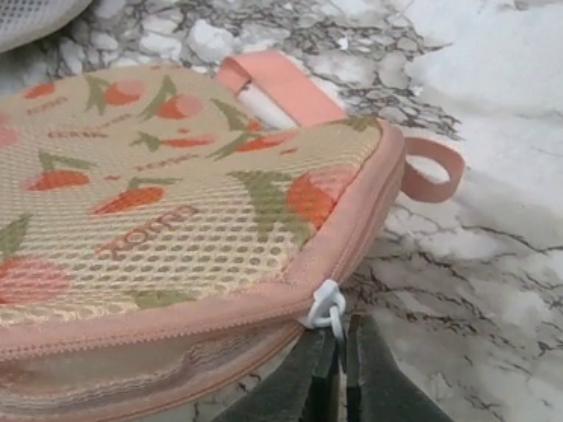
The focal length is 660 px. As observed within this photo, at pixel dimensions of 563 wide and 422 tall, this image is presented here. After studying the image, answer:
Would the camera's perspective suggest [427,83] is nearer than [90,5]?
Yes

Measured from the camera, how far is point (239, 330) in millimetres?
129

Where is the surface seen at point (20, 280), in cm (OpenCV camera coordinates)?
(-5.3, 1.5, 14.3)

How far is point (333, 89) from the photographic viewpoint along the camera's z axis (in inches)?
13.43

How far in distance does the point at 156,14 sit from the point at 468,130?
0.717 ft

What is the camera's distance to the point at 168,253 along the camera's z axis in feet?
0.466

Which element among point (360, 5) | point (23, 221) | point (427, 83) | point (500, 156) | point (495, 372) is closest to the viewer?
point (23, 221)

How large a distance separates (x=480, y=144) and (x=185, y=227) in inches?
7.30

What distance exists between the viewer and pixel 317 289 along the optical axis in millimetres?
130

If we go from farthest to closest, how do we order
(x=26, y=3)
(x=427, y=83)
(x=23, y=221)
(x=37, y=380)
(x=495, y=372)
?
(x=26, y=3) → (x=427, y=83) → (x=495, y=372) → (x=23, y=221) → (x=37, y=380)

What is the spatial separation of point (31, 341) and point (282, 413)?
5.7 cm

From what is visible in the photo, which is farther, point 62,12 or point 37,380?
point 62,12

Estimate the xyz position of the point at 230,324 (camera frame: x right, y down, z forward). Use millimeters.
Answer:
(-9, 22, 126)

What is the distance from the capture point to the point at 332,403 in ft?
0.348

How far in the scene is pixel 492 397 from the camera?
0.238m

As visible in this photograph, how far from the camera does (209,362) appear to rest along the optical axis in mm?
134

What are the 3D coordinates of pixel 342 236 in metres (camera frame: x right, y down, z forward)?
(0.013, 0.006, 0.141)

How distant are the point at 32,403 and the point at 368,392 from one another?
6.9 centimetres

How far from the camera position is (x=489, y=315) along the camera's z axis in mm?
254

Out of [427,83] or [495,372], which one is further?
[427,83]

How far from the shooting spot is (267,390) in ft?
0.322

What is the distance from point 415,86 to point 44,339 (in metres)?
0.243

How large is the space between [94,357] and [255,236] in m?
0.040
